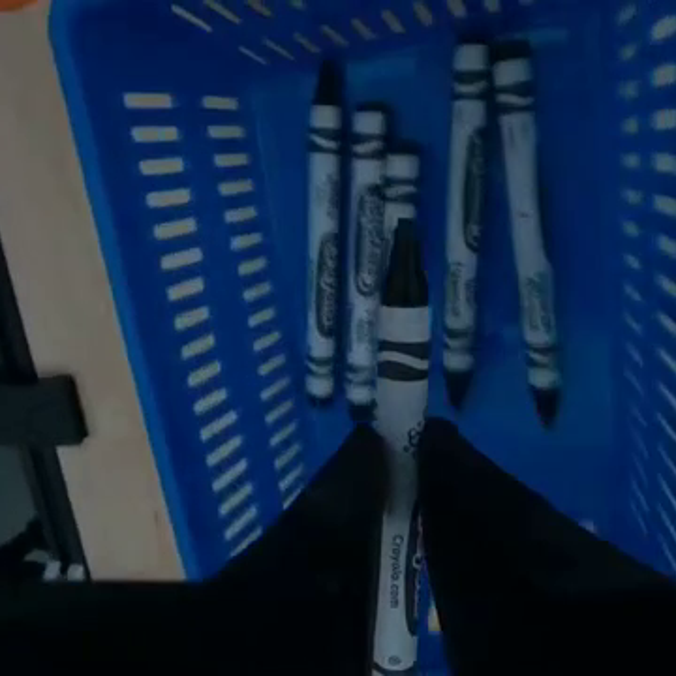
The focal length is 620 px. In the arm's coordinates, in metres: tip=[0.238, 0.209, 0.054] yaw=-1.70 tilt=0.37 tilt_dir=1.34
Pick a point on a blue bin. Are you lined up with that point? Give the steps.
Blue bin: at (190, 72)
Going straight down, the gripper lands at: (459, 351)
Offset right in the picture ≈ -0.064 m
Offset up in the picture ≈ 0.066 m
Picture right, in the arm's axes = (cos(yaw), sin(yaw)) = (cos(-1.70), sin(-1.70)) = (-0.129, -0.992)
Picture up, in the arm's axes = (-sin(yaw), cos(yaw)) = (0.992, -0.129)
Move = offset right * picture right + offset up * picture up = -0.064 * (-0.129, -0.992) + 0.066 * (0.992, -0.129) = (0.074, 0.055) m
New position = tip + move = (0.238, 0.209) + (0.074, 0.055) = (0.312, 0.264) m
Distance to move = sqrt(0.074^2 + 0.055^2) = 0.092 m
Lined up (within 0.02 m)? 0.092 >= 0.02, so no
